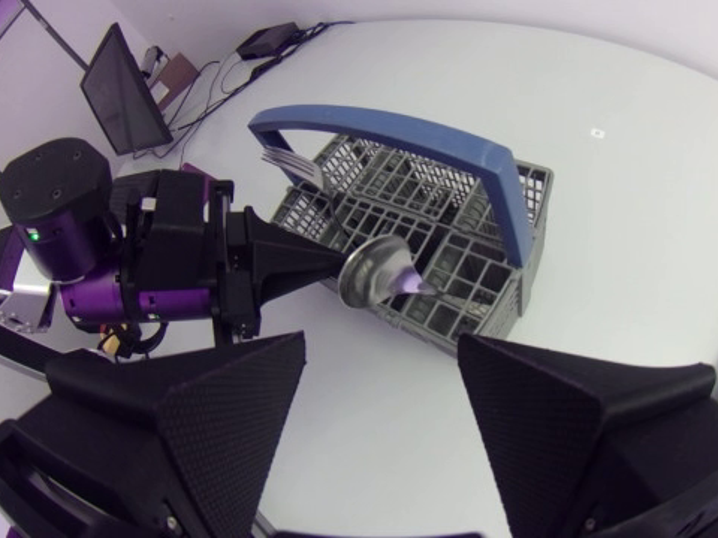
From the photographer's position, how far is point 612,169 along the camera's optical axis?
30.0 centimetres

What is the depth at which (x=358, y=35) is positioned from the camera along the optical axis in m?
0.695

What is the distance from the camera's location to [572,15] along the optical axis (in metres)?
0.390

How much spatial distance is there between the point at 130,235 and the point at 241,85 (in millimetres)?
859

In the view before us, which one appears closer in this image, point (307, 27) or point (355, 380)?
point (355, 380)

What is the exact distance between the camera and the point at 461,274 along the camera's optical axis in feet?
0.706

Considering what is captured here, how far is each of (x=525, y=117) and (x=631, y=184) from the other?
17.2 centimetres

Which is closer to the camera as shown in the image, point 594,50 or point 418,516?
point 418,516

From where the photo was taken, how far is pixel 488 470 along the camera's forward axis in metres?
0.248

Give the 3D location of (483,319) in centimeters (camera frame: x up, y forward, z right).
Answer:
(-3.1, 19.2, 7.4)

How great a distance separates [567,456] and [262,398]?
0.068 metres

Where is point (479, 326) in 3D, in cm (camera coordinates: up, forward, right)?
(-3.5, 19.2, 7.1)

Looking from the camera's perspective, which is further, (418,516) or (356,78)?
(356,78)

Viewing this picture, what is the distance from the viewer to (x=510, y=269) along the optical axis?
7.67 inches

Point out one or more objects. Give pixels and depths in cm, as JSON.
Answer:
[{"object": "spoon", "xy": [377, 272], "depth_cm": 15.8}]

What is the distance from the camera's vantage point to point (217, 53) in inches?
54.40

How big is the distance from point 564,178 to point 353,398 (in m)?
0.336

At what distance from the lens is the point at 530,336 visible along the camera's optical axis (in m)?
0.281
